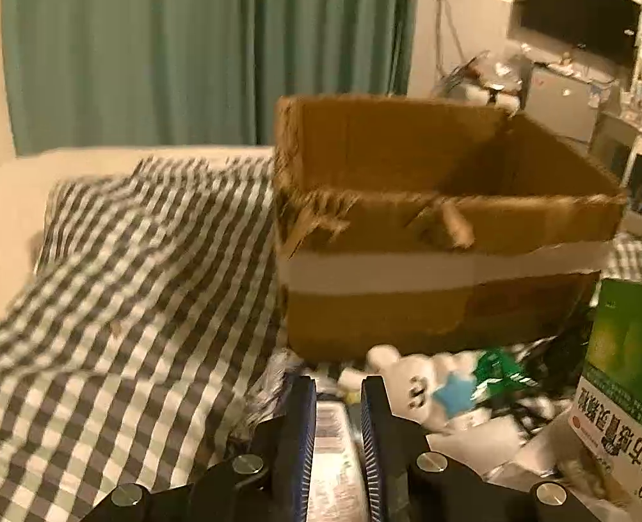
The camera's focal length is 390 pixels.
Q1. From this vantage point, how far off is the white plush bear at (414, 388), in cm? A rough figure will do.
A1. About 22 centimeters.

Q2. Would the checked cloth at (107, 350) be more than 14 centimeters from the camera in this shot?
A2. Yep

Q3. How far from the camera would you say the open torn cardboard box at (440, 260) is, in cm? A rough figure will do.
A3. Somewhere near 23 centimeters.

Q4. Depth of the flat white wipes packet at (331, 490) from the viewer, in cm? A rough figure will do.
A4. Depth: 11 centimeters.

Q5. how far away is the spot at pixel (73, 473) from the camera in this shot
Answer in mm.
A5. That's 139 millimeters.

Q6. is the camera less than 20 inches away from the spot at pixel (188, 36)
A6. Nope

